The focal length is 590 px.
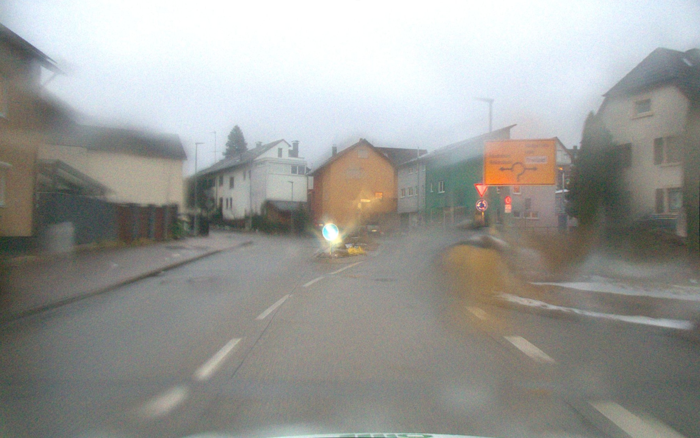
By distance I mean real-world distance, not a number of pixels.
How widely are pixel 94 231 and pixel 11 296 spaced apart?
13533mm

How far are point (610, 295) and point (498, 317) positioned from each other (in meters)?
2.02

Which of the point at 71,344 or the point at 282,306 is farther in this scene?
the point at 282,306

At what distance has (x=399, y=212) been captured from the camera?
7279 cm

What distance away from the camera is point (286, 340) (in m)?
7.63

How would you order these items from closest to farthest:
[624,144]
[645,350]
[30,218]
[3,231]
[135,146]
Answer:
[645,350] → [3,231] → [30,218] → [624,144] → [135,146]

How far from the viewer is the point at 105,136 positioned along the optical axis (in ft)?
129

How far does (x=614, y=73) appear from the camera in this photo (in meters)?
15.0

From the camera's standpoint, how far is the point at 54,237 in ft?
63.8

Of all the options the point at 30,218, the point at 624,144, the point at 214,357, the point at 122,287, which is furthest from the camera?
the point at 624,144

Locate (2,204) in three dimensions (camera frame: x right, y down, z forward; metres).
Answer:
(-5.88, -0.17, 9.80)

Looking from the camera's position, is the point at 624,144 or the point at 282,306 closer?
the point at 282,306

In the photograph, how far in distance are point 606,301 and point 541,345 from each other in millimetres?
3145

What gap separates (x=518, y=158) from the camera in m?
15.9

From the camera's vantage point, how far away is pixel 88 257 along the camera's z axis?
21244 mm

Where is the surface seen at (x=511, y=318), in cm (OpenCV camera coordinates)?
(254, 159, 961)

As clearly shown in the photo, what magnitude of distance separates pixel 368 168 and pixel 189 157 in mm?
39785

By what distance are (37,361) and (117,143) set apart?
1359 inches

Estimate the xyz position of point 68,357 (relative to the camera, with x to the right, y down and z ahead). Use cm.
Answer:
(-322, 151, 660)

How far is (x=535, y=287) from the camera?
449 inches

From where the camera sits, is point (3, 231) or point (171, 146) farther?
point (171, 146)

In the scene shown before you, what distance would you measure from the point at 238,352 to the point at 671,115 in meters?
31.0

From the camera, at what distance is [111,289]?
12.9 meters
